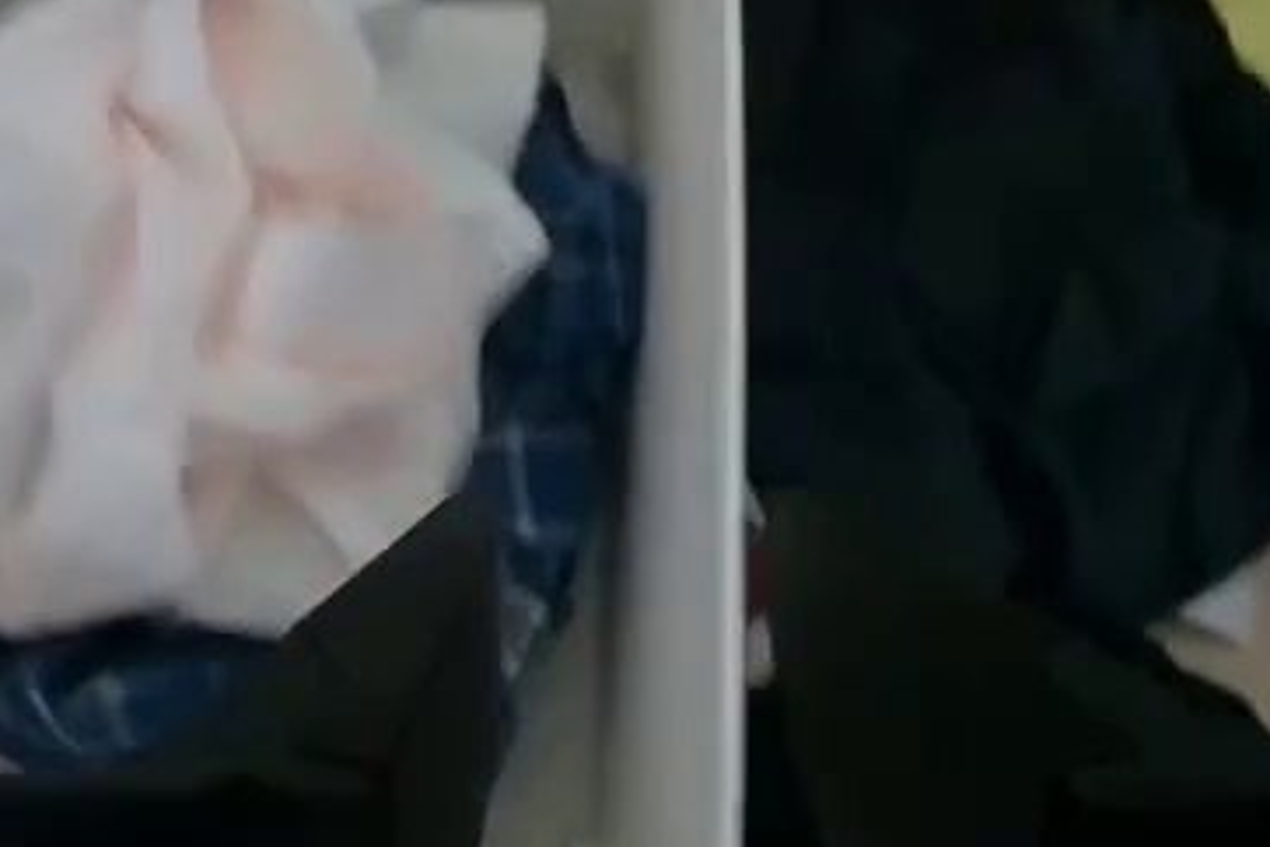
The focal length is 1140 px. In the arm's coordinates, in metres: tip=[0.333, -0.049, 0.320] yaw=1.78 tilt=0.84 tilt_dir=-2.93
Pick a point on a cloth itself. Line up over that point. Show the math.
Cloth itself: pixel (407, 729)
Going straight down, the gripper lands at: (568, 844)
Offset right in the picture ~ -0.017 m
Offset up in the picture ~ -0.024 m (as if seen from straight overhead; perspective puts the point's pixel above the landing spot)
Picture right, in the arm's axes = (cos(yaw), sin(yaw)) = (cos(1.78), sin(1.78)) = (-0.208, 0.978)
Picture up, in the arm's axes = (-sin(yaw), cos(yaw)) = (-0.978, -0.208)
Move = offset right * picture right + offset up * picture up = -0.017 * (-0.208, 0.978) + (-0.024) * (-0.978, -0.208) = (0.027, -0.012) m
Target = tip + move = (0.333, -0.049) + (0.027, -0.012) = (0.360, -0.061) m
Distance to move = sqrt(0.027**2 + (-0.012)**2) = 0.030 m
Lined up before moving (within 0.02 m)? 0.030 >= 0.02, so no
